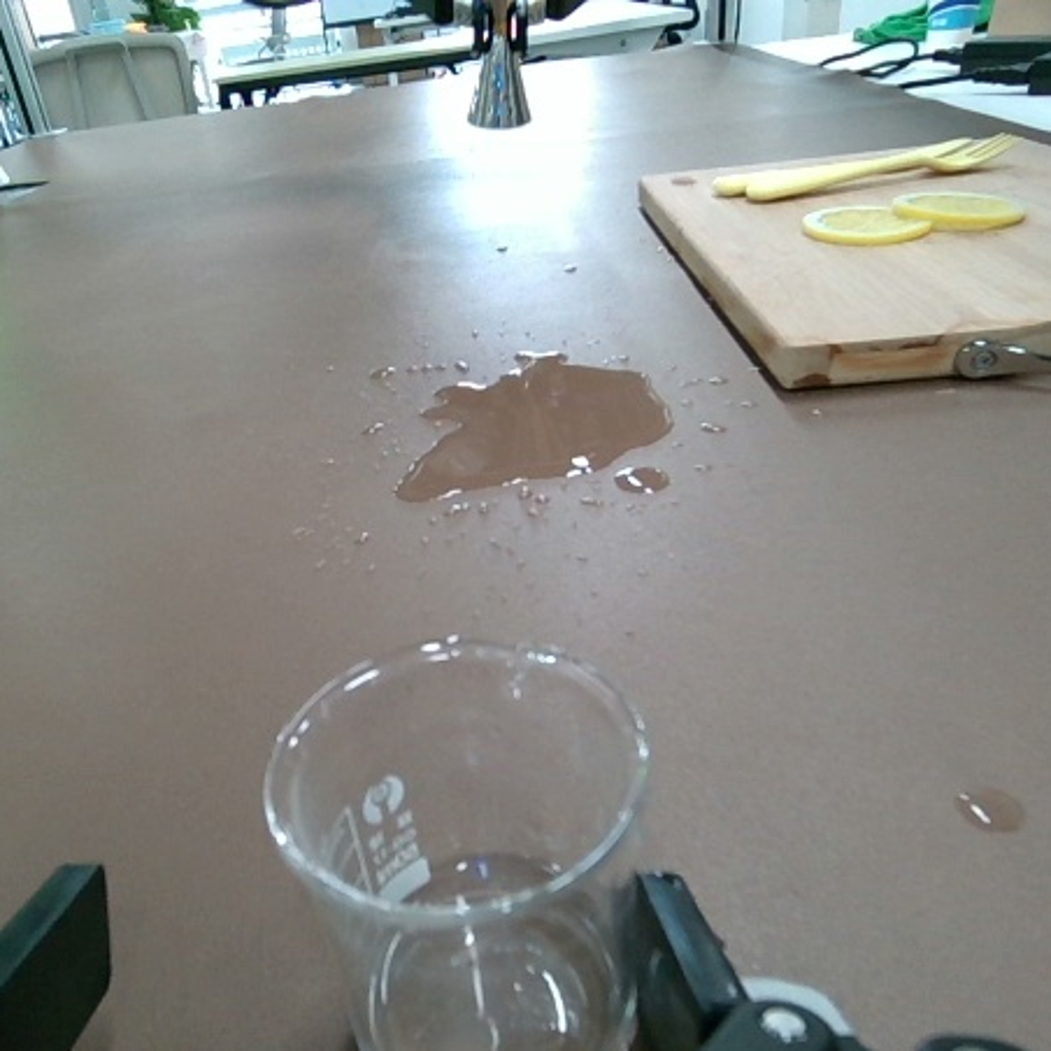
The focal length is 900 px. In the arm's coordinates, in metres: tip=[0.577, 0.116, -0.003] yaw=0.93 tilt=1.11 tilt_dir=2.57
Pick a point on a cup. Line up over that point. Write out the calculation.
Cup: pixel (461, 870)
Spot straight below the gripper: (387, 918)
Offset right in the image ~ 0.014 m
Offset up in the image ~ 0.010 m
Image right, in the arm's axes = (cos(yaw), sin(yaw)) = (cos(0.93), sin(0.93)) = (0.598, 0.802)
Image up, in the arm's axes = (-sin(yaw), cos(yaw)) = (-0.802, 0.598)
Move = offset right * image right + offset up * image up = 0.014 * (0.598, 0.802) + 0.010 * (-0.802, 0.598) = (0.000, 0.017) m
Target = tip + move = (0.577, 0.116) + (0.000, 0.017) = (0.577, 0.133) m
Length of the move = sqrt(0.000**2 + 0.017**2) = 0.017 m
Lined up before moving (within 0.02 m)? 0.017 < 0.02, so yes
